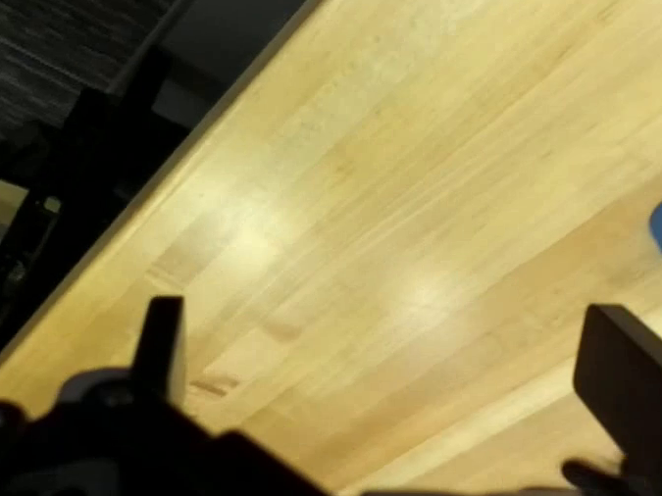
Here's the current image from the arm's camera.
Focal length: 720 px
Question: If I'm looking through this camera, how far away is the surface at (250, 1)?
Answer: 127.4 cm

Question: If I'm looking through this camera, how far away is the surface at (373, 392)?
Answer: 49.5 cm

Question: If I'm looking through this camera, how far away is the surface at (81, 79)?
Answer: 136.2 cm

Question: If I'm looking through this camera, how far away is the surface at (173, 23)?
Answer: 129.4 cm

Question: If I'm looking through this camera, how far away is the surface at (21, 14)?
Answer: 127.7 cm

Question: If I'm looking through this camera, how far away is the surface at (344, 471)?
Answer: 55.3 cm

